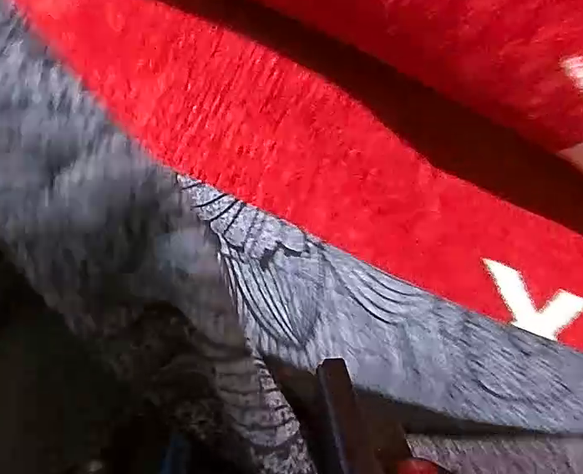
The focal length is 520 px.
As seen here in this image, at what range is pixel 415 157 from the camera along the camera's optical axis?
0.231 meters

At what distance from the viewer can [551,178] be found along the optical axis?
0.860 feet

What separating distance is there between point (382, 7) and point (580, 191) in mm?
181

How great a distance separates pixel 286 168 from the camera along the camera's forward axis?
8.01 inches

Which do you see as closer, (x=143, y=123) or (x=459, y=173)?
(x=143, y=123)

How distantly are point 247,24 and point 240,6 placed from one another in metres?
0.010

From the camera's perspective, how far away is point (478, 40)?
16.7 centimetres

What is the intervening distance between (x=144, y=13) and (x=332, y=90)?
88mm

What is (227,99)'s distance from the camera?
0.656 feet

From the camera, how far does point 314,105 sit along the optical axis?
216 mm

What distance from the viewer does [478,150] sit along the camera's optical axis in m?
0.247

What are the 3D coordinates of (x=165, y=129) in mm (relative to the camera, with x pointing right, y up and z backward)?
(-47, 41, -187)

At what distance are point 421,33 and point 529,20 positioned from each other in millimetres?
41

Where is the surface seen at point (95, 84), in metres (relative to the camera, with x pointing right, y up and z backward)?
(-0.074, 0.059, -0.180)

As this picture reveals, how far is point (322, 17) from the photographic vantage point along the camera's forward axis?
0.591ft

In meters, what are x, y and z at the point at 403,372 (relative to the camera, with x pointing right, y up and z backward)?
(0.037, -0.044, -0.162)

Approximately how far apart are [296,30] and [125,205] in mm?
161

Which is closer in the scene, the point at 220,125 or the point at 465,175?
the point at 220,125

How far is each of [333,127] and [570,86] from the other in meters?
0.102

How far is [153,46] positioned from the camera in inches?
7.56

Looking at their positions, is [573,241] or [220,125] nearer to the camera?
[220,125]
